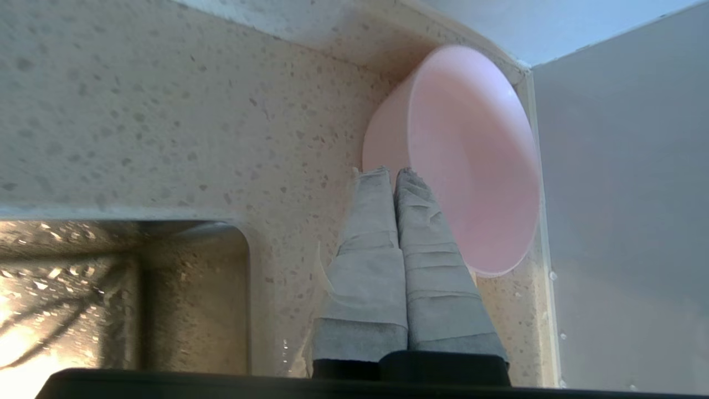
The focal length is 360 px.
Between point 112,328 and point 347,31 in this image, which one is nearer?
point 347,31

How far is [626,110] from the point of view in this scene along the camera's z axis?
0.717 ft

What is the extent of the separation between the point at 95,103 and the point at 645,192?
0.282 meters

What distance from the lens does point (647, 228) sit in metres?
0.210

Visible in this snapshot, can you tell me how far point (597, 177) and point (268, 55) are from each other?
0.216m

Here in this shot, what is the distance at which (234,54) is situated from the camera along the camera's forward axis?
164 mm

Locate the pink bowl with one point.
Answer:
[471,160]

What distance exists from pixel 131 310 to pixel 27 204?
0.774 ft

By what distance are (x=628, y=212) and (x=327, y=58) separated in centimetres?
20.4

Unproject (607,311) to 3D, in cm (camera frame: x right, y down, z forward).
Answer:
(16.1, 7.1, 22.5)

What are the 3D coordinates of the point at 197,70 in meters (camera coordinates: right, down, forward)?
(-0.067, -0.056, 0.153)

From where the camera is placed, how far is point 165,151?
5.60 inches

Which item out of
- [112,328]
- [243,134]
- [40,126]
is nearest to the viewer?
[40,126]

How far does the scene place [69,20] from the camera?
126 millimetres

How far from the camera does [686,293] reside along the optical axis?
0.197 meters

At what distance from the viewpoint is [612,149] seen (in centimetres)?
22.4

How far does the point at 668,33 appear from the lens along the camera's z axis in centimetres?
20.2

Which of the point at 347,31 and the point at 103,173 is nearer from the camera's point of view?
the point at 103,173
